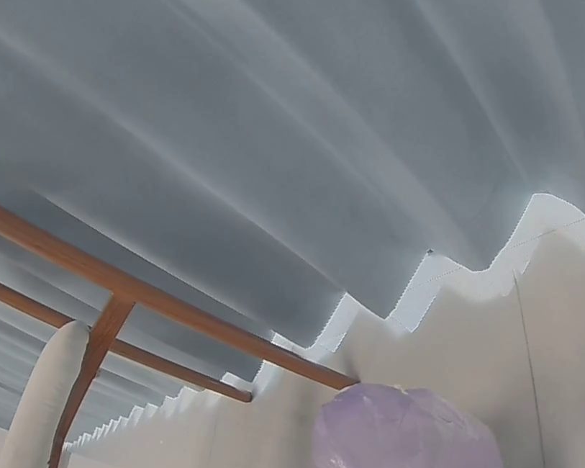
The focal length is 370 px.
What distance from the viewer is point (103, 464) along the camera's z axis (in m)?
1.492

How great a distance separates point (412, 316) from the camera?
22.24 inches

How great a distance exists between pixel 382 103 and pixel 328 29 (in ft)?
0.305

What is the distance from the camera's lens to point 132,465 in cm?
121.1

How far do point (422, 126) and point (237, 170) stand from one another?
22.3cm

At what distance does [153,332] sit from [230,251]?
10.95 inches

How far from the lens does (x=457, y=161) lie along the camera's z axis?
0.423 metres

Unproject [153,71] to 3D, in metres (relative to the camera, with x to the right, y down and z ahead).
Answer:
(-0.155, -0.178, 0.414)

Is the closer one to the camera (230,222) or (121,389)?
(230,222)

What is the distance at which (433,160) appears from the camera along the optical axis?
1.369 ft

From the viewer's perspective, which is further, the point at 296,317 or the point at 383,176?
the point at 296,317

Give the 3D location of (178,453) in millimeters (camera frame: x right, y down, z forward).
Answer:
(-366, 599, 978)

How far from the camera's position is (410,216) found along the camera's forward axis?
1.665ft

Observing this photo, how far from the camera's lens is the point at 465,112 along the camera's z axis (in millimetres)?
405

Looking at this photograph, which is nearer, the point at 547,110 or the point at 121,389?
the point at 547,110

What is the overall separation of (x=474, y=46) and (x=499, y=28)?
0.121 feet

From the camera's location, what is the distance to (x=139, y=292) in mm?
452

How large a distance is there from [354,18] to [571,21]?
0.685 ft

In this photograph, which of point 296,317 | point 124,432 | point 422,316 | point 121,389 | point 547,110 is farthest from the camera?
point 124,432

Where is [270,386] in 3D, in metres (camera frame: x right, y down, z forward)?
(-0.060, 0.329, 0.797)

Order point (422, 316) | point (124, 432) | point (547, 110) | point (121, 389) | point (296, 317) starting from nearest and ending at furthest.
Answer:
point (547, 110) < point (422, 316) < point (296, 317) < point (121, 389) < point (124, 432)

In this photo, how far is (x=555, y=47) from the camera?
29.7 cm

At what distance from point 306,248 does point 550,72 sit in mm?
372
